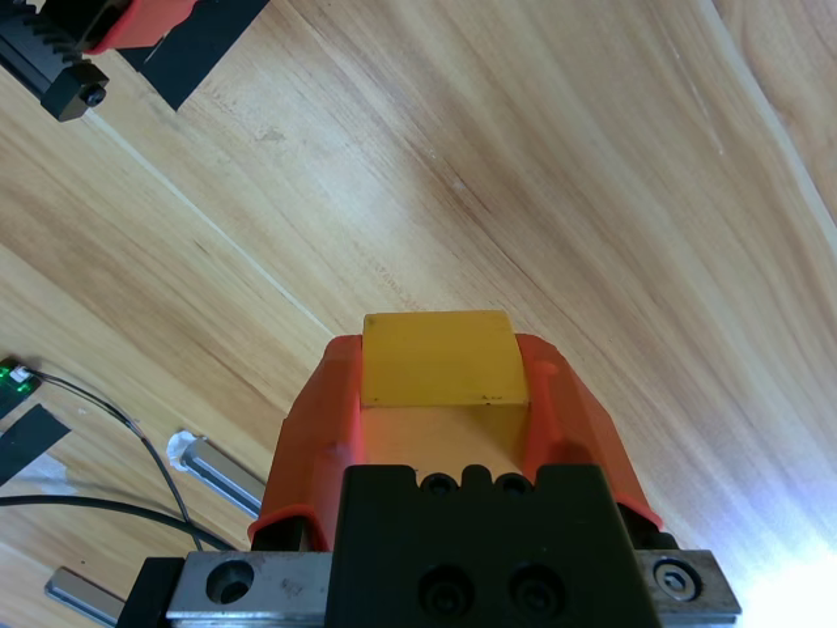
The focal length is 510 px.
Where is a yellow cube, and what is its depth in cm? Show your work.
Location: (442, 360)
Opposite edges: (363, 360), (520, 357)
Size in the image = √((520 − 363)² + (360 − 357)²) = 157 px
True size ≈ 4.0 cm
Depth = focal length × true size / size in the image = 510 × 4.0 / 157 = 13.0 cm
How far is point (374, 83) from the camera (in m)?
0.212
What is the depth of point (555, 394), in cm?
11.4
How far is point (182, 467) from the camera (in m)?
0.303
